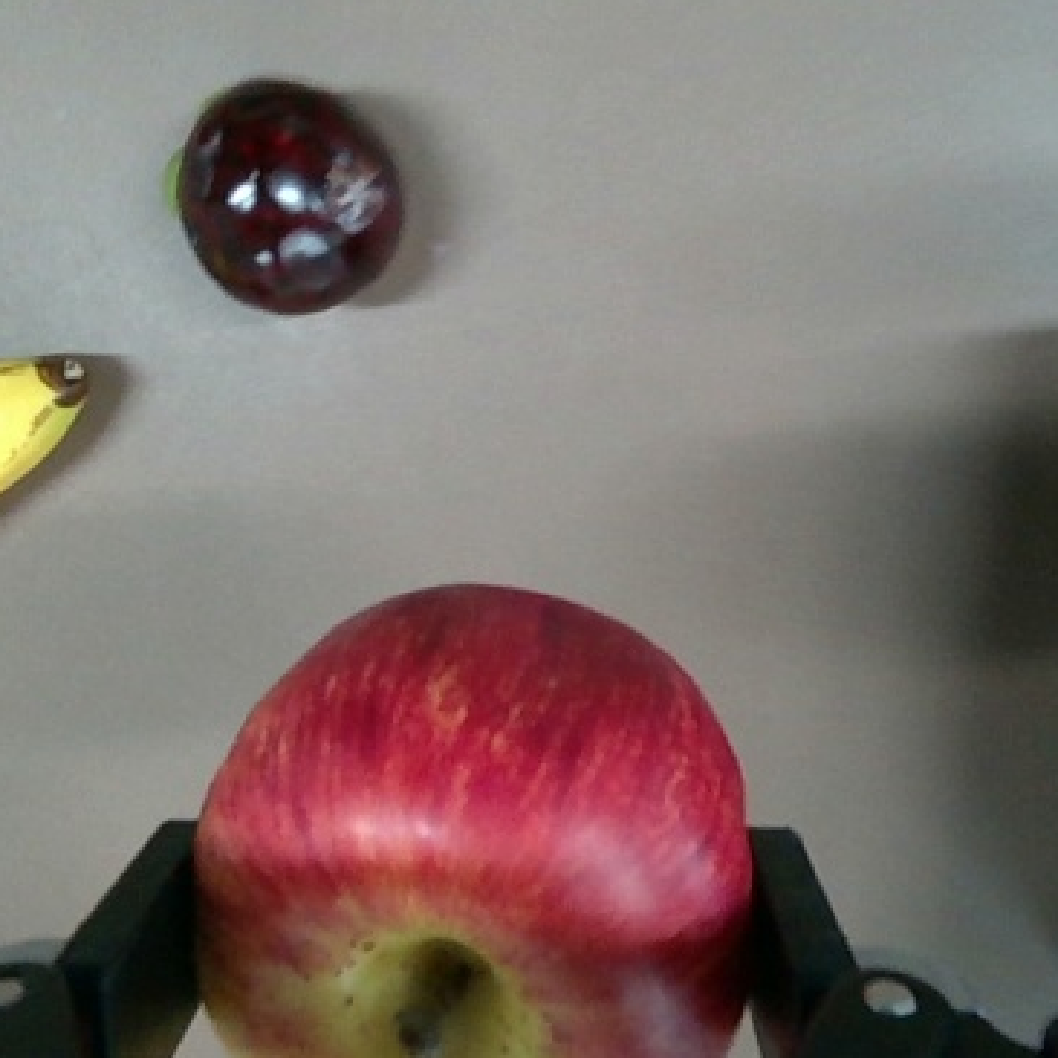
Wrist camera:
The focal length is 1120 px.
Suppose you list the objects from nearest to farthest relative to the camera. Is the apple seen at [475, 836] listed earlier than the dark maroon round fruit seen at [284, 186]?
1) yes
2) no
1)
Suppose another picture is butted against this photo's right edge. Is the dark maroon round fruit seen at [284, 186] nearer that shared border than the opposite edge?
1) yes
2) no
2)
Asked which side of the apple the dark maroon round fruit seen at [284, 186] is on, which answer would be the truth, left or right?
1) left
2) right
1)
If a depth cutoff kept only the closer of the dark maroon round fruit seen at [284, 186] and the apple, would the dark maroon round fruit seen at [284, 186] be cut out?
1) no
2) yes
2)
